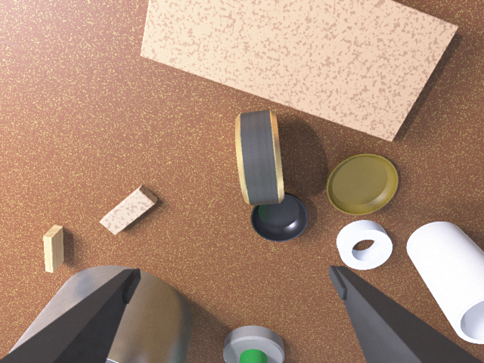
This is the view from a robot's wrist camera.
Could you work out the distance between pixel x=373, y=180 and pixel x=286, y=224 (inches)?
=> about 4.3 inches
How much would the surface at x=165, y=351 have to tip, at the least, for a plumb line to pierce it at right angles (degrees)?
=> about 89°
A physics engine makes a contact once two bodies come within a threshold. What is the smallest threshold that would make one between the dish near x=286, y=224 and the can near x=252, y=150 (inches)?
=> about 0.6 inches
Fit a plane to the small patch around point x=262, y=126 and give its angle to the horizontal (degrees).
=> about 59°
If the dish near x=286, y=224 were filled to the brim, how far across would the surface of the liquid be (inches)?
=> about 2.4 inches
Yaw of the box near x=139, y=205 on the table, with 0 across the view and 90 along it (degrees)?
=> about 40°
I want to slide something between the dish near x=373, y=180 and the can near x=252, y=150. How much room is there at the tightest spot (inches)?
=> about 2.0 inches
